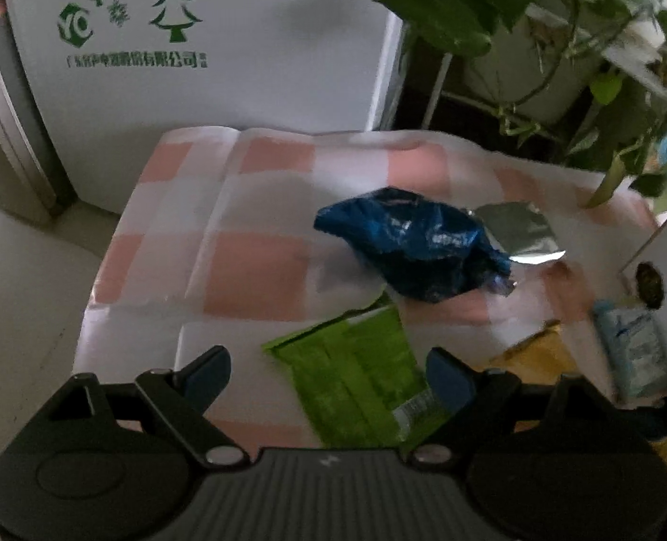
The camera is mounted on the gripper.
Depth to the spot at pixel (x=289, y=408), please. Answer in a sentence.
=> Its depth is about 15.7cm.
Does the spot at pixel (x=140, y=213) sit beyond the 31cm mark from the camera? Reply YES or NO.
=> NO
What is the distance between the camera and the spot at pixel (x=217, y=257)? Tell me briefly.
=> Approximately 20.0cm.
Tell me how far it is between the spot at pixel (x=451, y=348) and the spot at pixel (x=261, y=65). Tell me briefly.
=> 25.7cm
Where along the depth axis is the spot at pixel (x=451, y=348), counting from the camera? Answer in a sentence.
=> That's 18.5cm.
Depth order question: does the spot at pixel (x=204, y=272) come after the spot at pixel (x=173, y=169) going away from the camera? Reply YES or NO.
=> NO
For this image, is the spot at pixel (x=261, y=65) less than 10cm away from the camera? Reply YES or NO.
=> NO
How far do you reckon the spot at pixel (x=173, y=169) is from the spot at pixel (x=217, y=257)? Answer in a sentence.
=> That's roughly 10.8cm.
